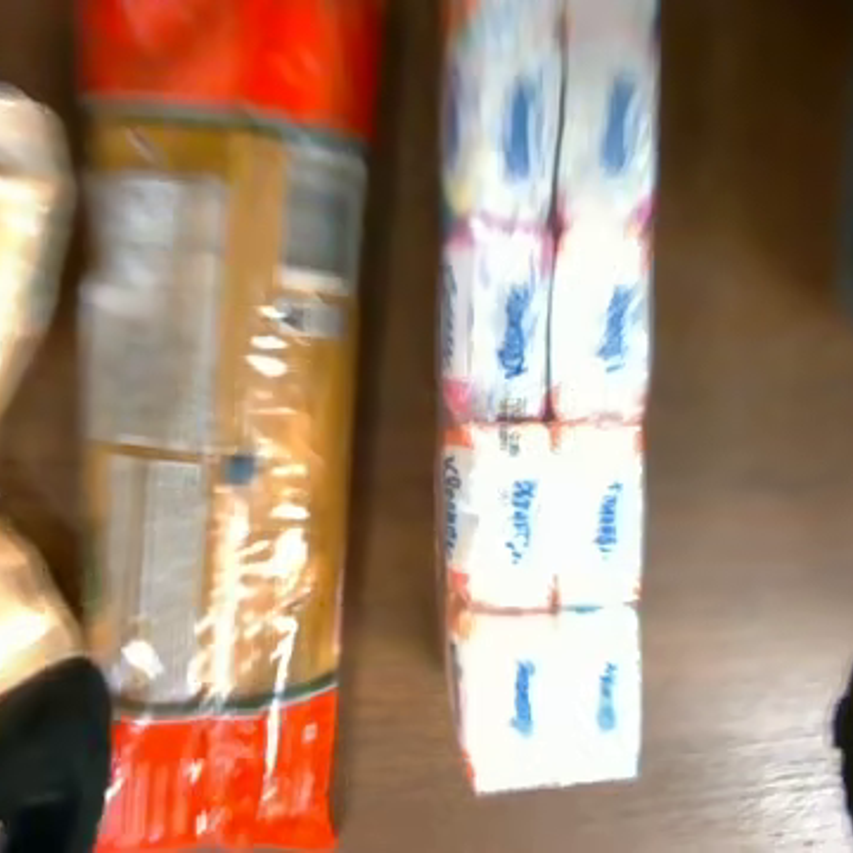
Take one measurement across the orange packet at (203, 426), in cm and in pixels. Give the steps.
True span ≈ 8.2 cm
Opposite edges: (84, 426), (351, 426)
Span in the image = 351 − 84 = 267 px
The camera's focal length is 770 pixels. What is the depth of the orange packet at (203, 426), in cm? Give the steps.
Distance from the camera = focal length × true span ÷ span in the image = 770 × 8.2 ÷ 267 = 23.6 cm
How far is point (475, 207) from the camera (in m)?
0.209
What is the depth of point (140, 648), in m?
0.237
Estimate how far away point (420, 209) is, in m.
0.274
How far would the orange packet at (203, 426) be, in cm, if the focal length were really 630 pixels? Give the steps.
Distance from the camera = focal length × true span ÷ span in the image = 630 × 8.2 ÷ 267 = 19.3 cm
